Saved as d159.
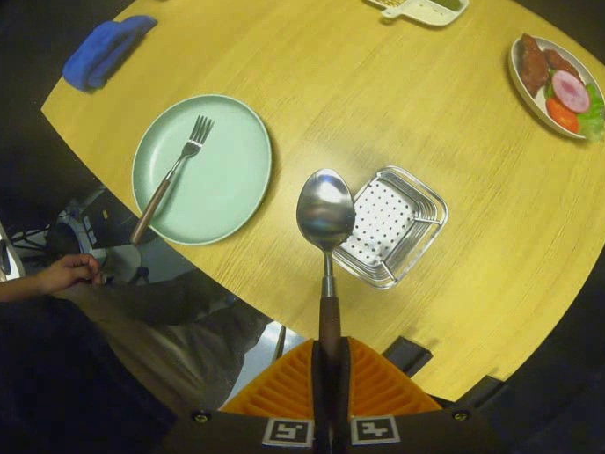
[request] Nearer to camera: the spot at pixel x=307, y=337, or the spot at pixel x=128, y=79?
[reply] The spot at pixel x=307, y=337.
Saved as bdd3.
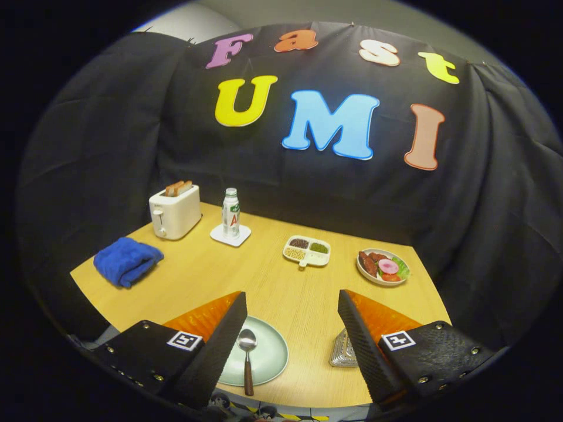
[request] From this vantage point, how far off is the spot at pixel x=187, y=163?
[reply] Approximately 37.7 inches.
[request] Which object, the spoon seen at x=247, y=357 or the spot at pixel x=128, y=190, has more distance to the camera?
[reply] The spot at pixel x=128, y=190.
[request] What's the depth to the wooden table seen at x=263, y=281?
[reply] Approximately 19.2 inches.
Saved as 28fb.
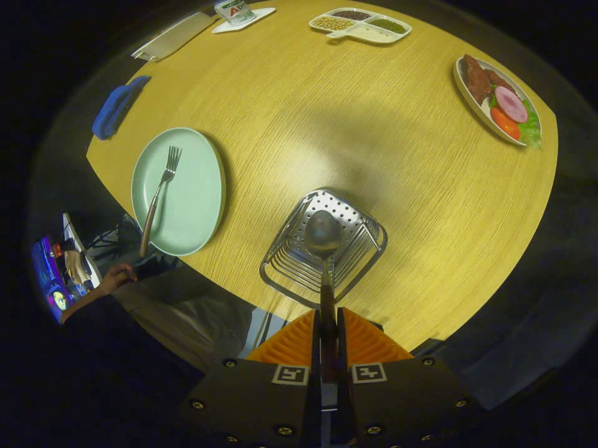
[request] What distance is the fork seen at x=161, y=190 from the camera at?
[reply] Approximately 11.1 inches.
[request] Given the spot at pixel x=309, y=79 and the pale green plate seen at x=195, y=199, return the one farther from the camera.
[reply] The pale green plate seen at x=195, y=199.
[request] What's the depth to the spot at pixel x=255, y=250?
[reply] Approximately 10.9 inches.
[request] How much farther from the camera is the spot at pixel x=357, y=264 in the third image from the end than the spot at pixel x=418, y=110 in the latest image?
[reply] 5.2 inches.
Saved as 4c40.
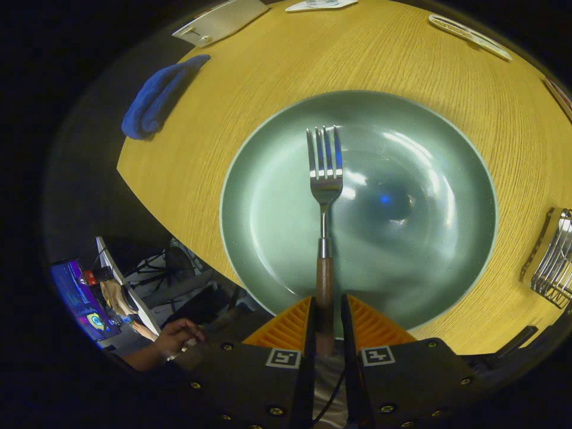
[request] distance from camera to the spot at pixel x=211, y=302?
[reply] Approximately 38.4 inches.
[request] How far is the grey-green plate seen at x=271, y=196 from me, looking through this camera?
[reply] Approximately 6.2 inches.
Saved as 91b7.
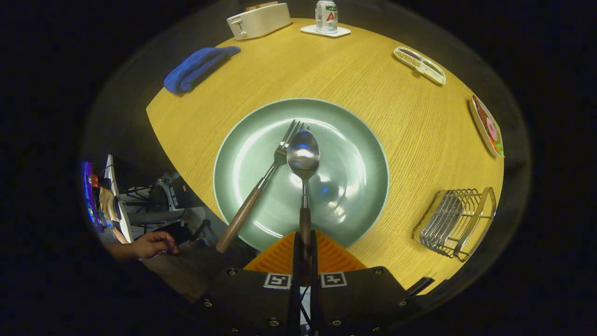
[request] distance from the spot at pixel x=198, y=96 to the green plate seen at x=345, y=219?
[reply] Approximately 14.9 inches.
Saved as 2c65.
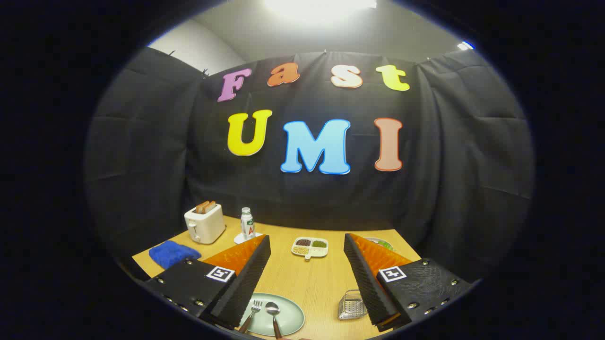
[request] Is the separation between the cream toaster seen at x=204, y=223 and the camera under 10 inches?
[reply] No.
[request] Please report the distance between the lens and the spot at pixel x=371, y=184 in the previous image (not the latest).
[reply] Approximately 6.5 inches.
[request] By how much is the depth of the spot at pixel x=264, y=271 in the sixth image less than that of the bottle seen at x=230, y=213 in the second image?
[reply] 8.4 inches.
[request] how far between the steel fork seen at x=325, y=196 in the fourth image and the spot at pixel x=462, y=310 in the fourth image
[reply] Approximately 6.8 inches.
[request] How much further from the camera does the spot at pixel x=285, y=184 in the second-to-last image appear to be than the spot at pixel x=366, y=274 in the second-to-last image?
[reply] Approximately 4.5 inches.
